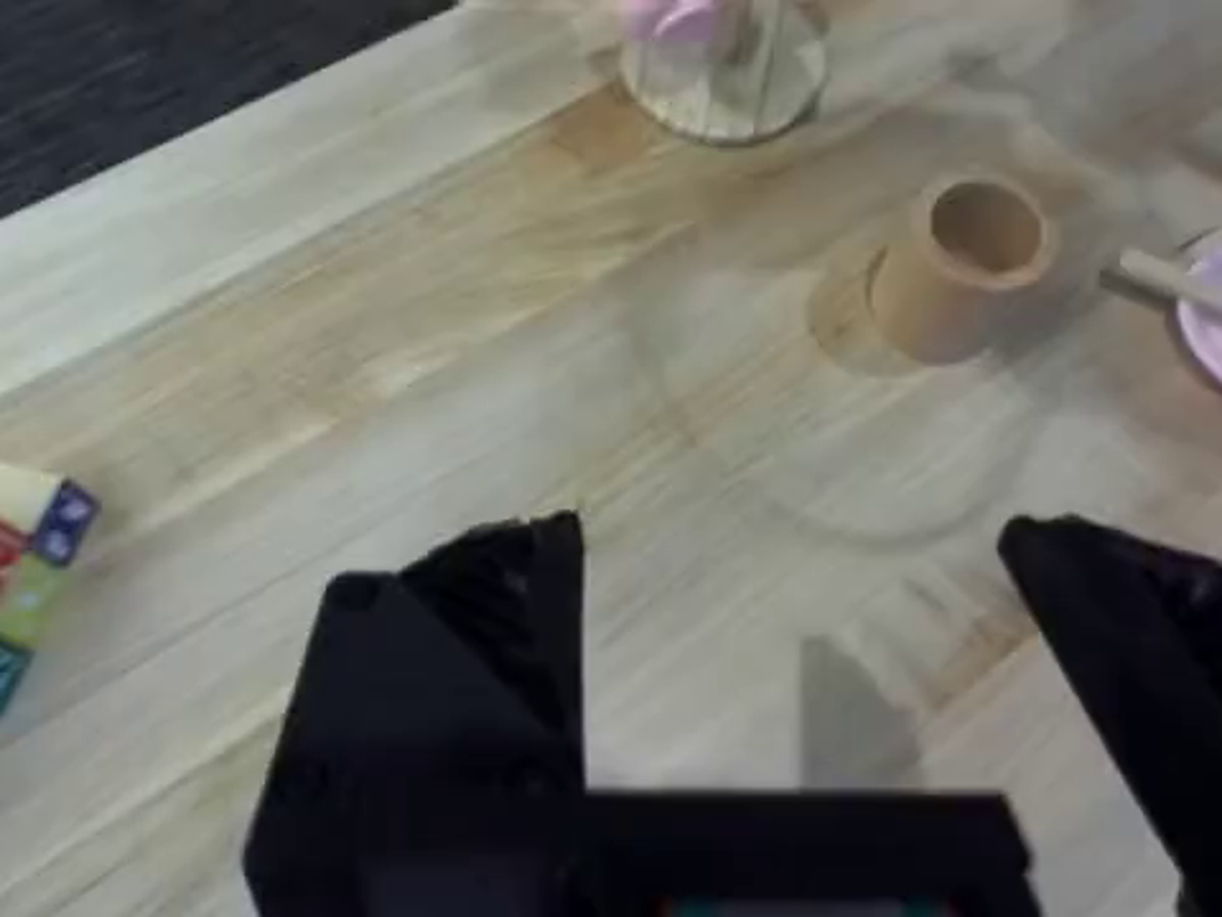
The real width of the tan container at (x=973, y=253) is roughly 2.2 inches.
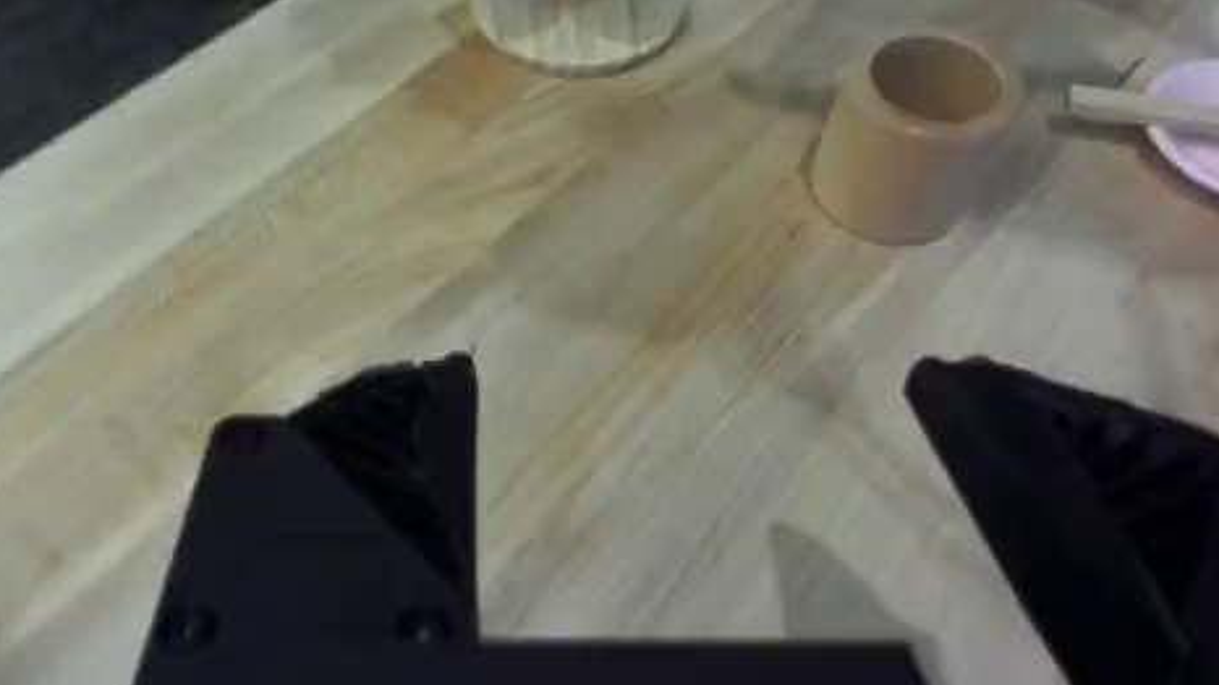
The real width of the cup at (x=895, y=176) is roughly 2.2 inches.
